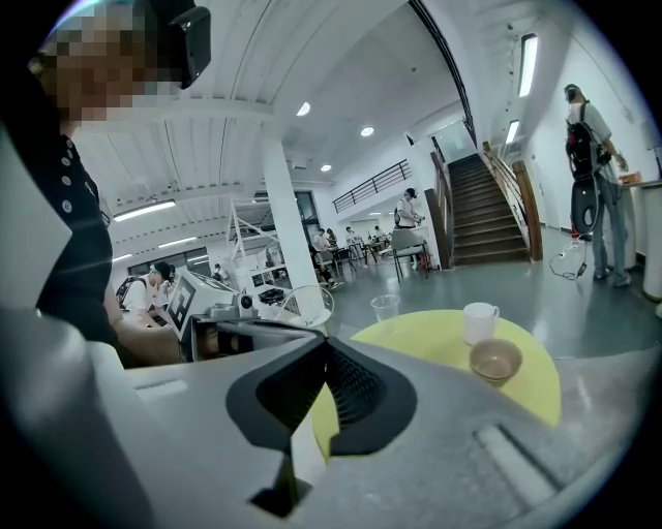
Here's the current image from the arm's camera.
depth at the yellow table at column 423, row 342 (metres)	0.4
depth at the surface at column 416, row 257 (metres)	2.7
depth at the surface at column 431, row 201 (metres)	2.1
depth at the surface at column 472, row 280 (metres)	1.5
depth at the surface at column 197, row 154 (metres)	1.5
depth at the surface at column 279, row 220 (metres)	1.7
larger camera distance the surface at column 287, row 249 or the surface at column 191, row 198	surface at column 191, row 198
